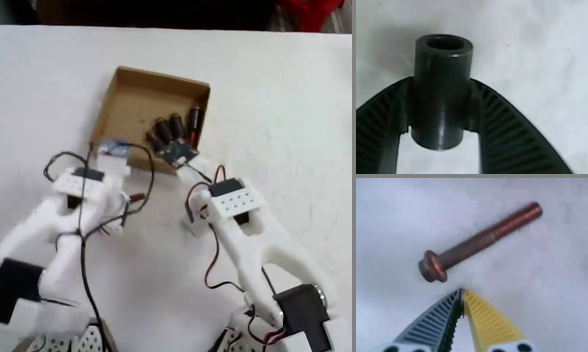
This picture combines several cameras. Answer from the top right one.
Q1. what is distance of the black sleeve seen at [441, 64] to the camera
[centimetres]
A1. 10.6 centimetres

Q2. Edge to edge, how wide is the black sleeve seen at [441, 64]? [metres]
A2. 0.017 metres

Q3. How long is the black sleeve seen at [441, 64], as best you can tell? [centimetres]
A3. 3.9 centimetres

